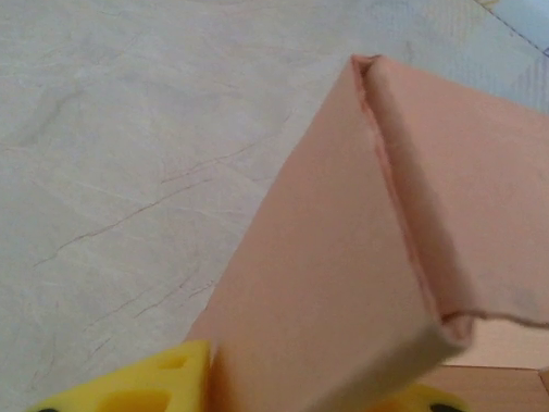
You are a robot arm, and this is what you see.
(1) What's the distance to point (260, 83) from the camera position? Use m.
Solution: Around 0.23 metres.
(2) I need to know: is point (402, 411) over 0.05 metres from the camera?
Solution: Yes.
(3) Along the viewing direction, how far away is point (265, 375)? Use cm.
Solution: Around 6 centimetres.
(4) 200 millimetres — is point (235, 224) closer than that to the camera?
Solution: Yes.
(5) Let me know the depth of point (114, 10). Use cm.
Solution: Around 22 centimetres.
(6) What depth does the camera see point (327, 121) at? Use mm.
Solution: Around 64 millimetres.
